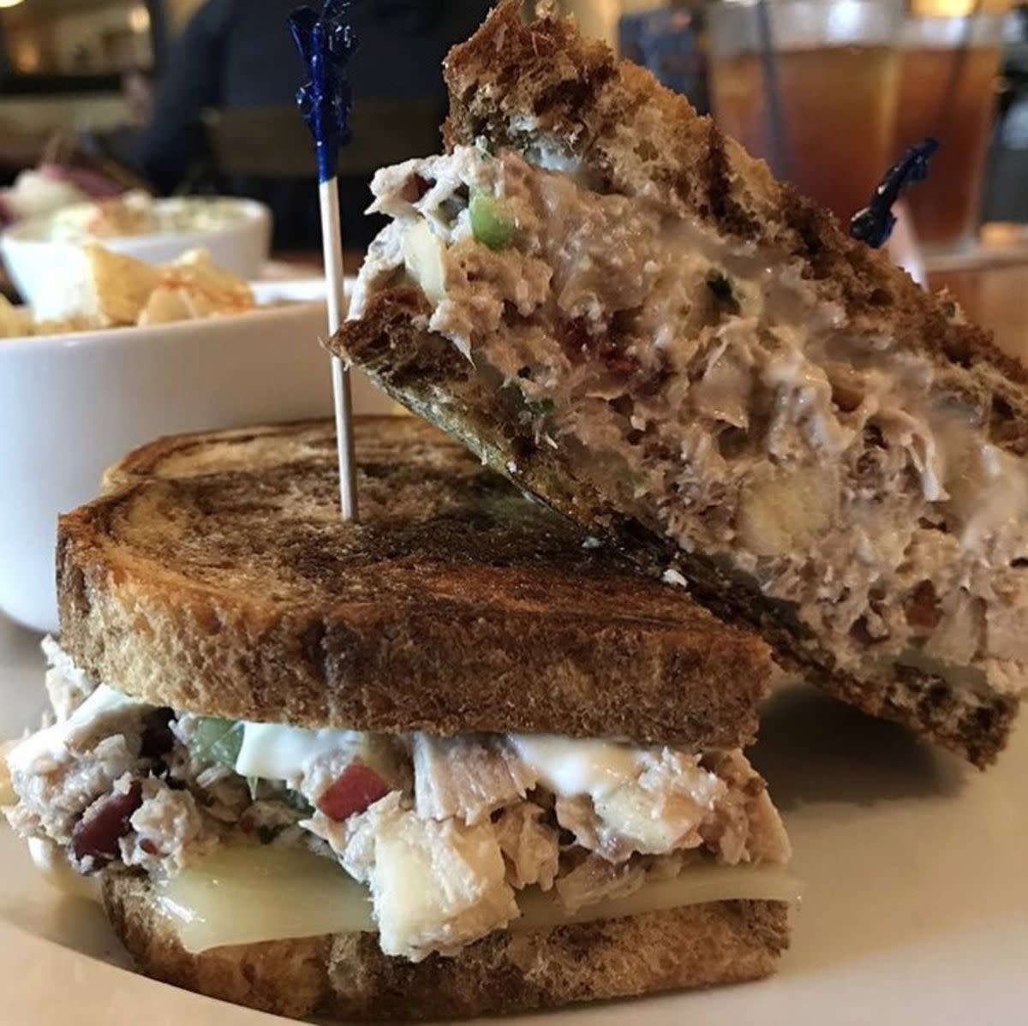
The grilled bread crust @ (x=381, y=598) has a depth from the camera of 11.8 in.
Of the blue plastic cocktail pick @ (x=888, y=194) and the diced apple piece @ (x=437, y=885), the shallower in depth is the diced apple piece.
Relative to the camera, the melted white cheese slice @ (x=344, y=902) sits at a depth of 11.7 in.
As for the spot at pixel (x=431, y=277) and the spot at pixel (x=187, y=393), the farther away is the spot at pixel (x=187, y=393).
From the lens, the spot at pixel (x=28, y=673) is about 16.0 in away.
